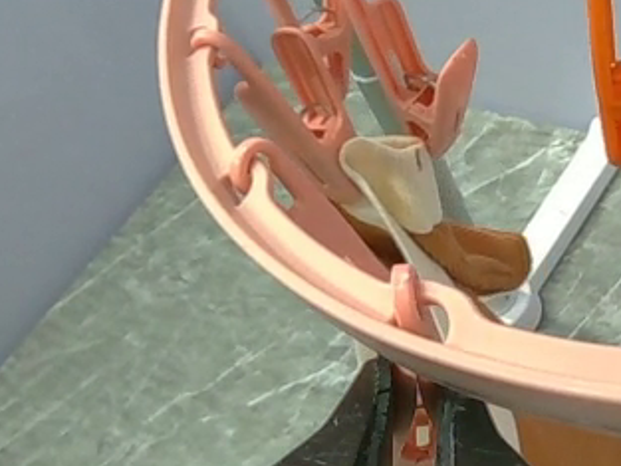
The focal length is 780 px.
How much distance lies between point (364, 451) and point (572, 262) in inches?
20.00

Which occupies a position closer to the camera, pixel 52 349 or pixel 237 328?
pixel 237 328

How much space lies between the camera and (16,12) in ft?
2.603

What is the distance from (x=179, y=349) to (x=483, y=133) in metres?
0.335

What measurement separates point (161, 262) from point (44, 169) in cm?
15.2

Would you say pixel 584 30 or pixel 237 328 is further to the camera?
pixel 237 328

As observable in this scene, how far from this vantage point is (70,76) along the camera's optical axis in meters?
0.839

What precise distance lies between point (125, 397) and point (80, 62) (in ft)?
1.130

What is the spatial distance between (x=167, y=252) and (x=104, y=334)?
10.0 centimetres

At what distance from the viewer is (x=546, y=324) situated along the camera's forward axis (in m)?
0.547

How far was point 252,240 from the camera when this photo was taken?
0.153 metres

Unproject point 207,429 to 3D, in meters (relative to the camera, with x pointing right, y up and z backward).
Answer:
(-0.083, -0.160, -0.650)

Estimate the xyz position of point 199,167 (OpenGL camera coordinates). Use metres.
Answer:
(-0.023, 0.014, -0.172)

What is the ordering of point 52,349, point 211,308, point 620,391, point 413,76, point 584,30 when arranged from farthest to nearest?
1. point 52,349
2. point 211,308
3. point 584,30
4. point 413,76
5. point 620,391

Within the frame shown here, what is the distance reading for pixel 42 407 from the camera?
0.769 meters

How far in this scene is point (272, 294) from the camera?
2.324 feet

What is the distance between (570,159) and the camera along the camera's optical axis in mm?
629

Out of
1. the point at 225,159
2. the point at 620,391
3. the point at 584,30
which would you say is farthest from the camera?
the point at 584,30

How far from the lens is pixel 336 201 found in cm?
18.7

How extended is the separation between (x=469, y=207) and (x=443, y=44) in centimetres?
15.1

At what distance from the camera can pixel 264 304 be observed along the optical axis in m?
0.706

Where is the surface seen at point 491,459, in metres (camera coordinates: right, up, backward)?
(0.022, -0.028, -0.091)

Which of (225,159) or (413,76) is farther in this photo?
(413,76)
